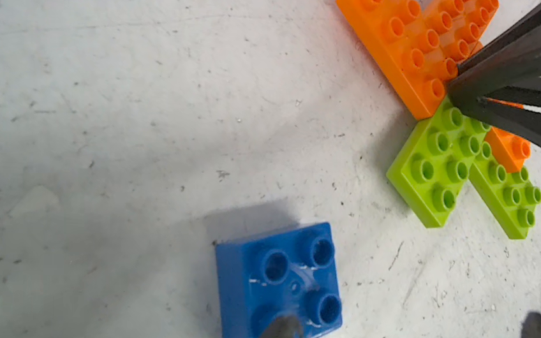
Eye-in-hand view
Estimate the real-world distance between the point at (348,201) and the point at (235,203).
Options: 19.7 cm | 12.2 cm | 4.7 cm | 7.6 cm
4.7 cm
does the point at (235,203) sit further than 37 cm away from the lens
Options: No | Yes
No
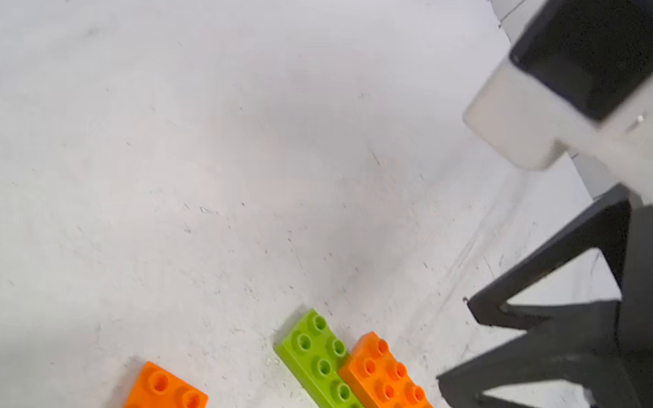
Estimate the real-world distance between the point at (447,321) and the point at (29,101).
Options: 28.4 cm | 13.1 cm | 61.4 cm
28.4 cm
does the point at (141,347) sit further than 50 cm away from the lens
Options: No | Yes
No
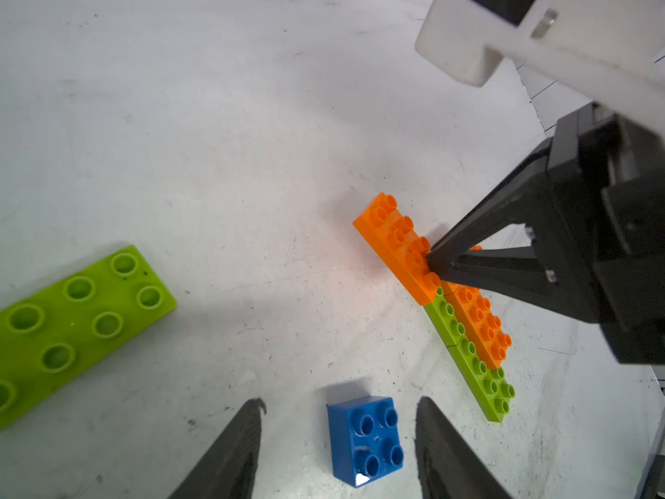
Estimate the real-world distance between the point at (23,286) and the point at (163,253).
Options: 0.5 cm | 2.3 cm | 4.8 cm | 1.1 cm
4.8 cm
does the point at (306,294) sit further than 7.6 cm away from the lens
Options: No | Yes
Yes
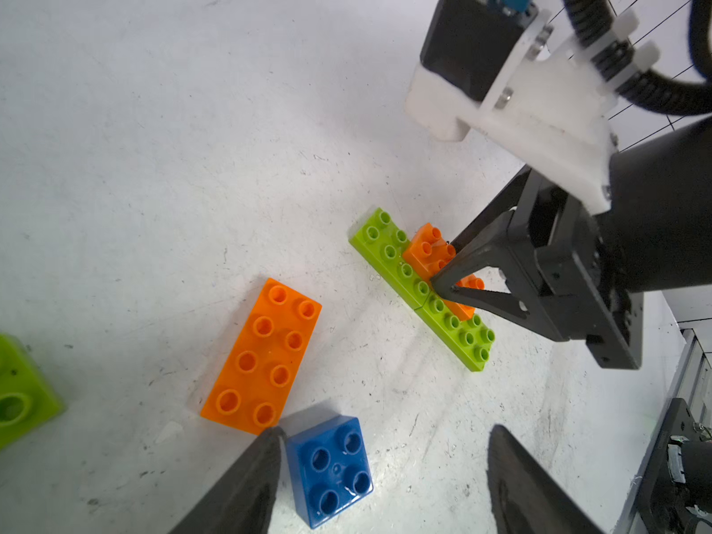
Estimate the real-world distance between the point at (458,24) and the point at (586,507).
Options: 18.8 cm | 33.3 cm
33.3 cm
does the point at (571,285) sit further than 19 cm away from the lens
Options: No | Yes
No
